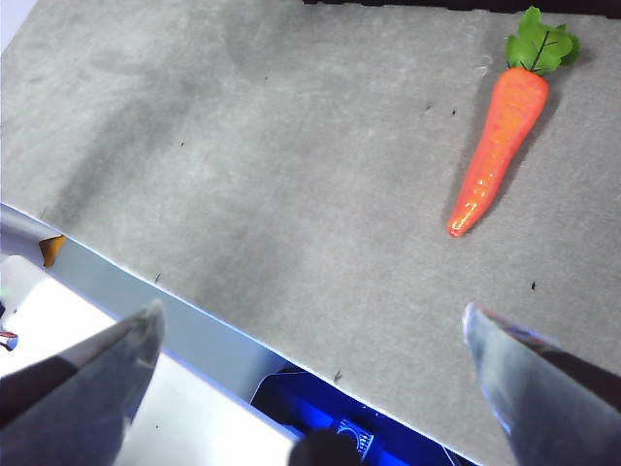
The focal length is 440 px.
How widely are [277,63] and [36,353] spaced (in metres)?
0.415

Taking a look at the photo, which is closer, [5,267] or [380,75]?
[380,75]

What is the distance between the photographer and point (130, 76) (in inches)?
22.90

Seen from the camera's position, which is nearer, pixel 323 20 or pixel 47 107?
pixel 323 20

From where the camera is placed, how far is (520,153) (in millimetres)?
354

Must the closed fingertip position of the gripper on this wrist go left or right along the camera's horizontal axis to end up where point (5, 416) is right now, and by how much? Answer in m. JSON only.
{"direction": "left", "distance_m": 0.051}

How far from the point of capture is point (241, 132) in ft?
1.558

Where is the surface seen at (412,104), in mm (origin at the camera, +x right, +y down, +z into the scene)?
(88, -118, 406)

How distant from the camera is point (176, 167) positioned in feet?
1.620

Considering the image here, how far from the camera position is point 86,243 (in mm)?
504

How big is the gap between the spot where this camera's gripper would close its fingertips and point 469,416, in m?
0.227

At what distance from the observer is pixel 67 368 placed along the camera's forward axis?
0.295 feet

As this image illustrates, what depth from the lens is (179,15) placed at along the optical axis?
587 mm

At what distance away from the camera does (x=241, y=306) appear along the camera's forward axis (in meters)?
0.403

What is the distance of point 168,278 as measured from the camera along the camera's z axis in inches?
17.52

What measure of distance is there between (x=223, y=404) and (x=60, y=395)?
319 mm

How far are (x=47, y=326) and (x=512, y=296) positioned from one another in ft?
1.562

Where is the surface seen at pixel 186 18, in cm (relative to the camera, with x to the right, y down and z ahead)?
(-17.3, -28.0, 57.9)

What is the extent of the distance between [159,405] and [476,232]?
318mm

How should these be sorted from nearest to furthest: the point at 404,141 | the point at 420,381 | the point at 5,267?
the point at 420,381 < the point at 404,141 < the point at 5,267

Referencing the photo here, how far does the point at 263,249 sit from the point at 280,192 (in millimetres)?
59

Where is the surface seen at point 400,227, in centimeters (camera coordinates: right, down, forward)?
(7.0, -0.3, 37.1)

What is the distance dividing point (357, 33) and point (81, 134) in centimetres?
38.0

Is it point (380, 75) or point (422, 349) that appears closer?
point (422, 349)

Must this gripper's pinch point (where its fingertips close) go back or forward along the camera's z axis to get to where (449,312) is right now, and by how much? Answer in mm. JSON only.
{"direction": "forward", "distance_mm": 201}

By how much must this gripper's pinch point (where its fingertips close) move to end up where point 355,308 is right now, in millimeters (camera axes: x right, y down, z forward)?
(31, 38, 229)

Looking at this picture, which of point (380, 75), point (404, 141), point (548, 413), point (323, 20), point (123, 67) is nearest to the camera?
point (548, 413)
